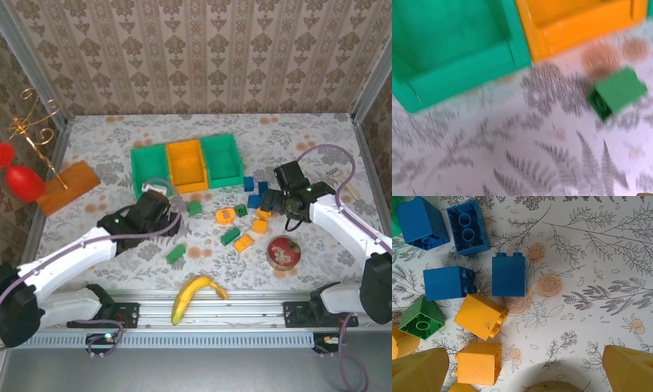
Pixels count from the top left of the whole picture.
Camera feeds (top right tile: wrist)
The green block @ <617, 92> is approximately 31 millimeters in width.
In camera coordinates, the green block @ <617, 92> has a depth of 188 millimeters.
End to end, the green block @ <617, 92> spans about 48 millimeters.
